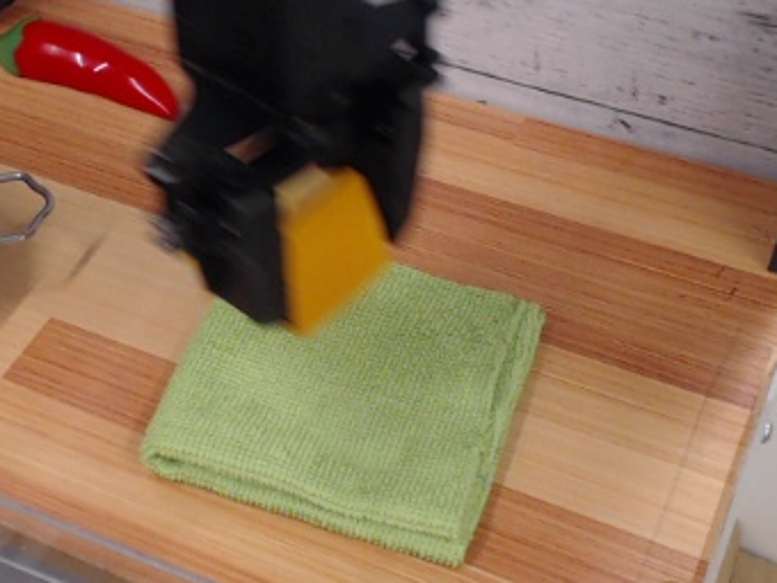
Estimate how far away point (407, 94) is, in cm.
38.2
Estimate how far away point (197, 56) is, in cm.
37.1
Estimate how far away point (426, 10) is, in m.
0.384
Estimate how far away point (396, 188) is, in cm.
40.0
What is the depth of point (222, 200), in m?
0.353
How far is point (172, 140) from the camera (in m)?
0.344
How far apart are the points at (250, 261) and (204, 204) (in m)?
0.021
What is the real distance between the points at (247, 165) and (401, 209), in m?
0.062
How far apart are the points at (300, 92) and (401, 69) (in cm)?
4.9
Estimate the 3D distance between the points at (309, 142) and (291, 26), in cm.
4.4
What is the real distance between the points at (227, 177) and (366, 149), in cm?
6.5
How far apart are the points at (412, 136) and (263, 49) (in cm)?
6.3
